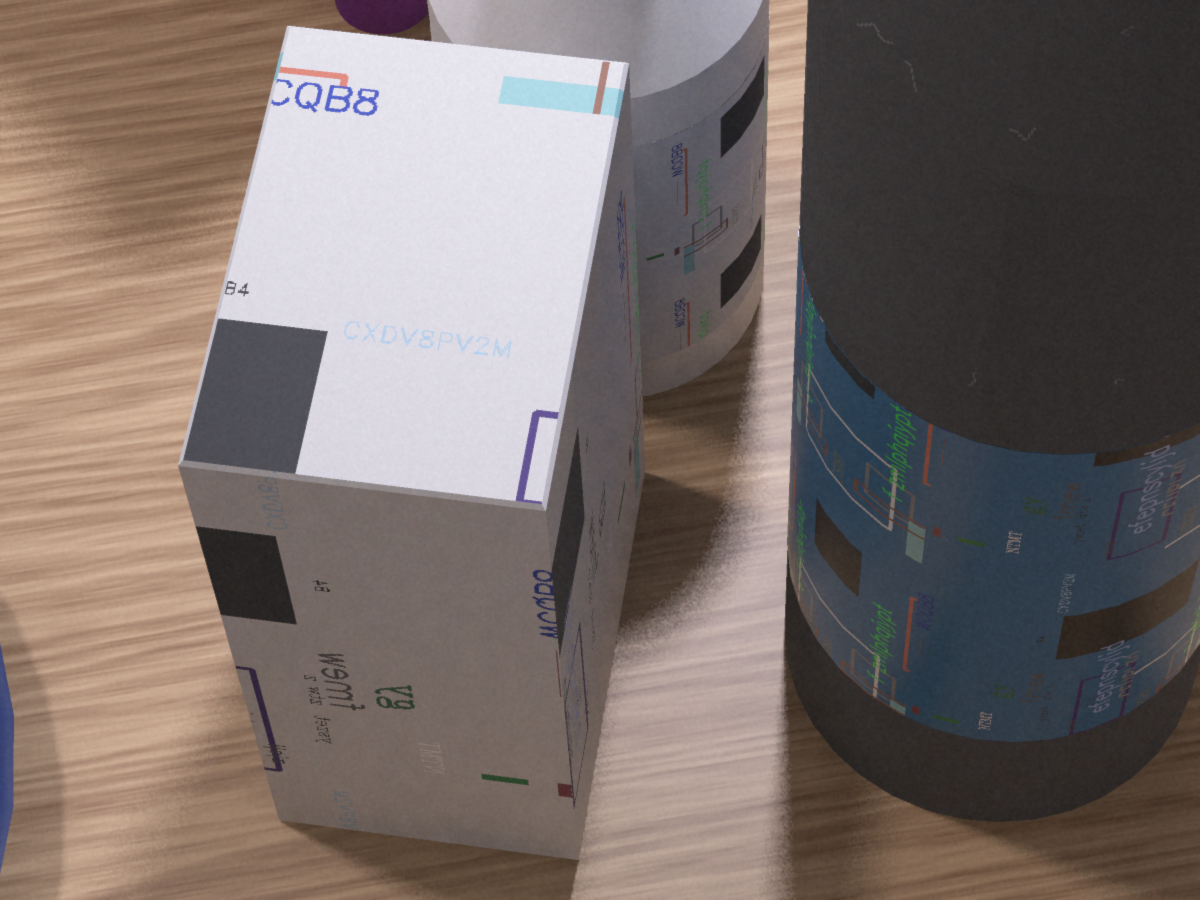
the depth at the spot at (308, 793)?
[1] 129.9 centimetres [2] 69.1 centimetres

2

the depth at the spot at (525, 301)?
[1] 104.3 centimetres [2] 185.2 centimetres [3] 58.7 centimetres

3

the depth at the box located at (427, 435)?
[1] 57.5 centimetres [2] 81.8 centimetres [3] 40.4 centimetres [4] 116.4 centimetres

1

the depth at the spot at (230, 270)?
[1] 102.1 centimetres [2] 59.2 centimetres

2

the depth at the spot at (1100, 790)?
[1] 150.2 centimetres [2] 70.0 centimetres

2

